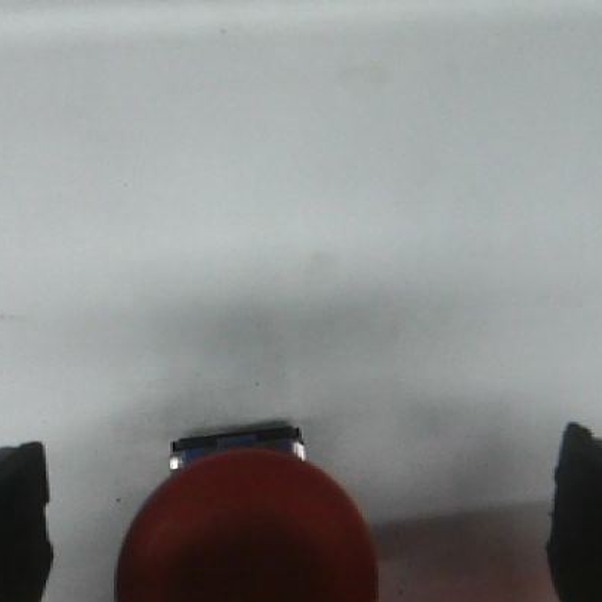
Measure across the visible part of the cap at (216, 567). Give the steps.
Actual span ~ 4.2 cm
Edges: (116, 567), (377, 567)
Span in pixels = 377 - 116 = 261 px
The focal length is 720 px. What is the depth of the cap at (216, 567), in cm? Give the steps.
Depth = focal length * actual span / span in pixels = 720 * 4.2 / 261 = 11.6 cm
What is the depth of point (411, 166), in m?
0.198
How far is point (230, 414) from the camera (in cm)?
18.6
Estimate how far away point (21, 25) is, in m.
0.193
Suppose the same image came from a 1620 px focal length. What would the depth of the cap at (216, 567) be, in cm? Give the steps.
Depth = focal length * actual span / span in pixels = 1620 * 4.2 / 261 = 26.1 cm
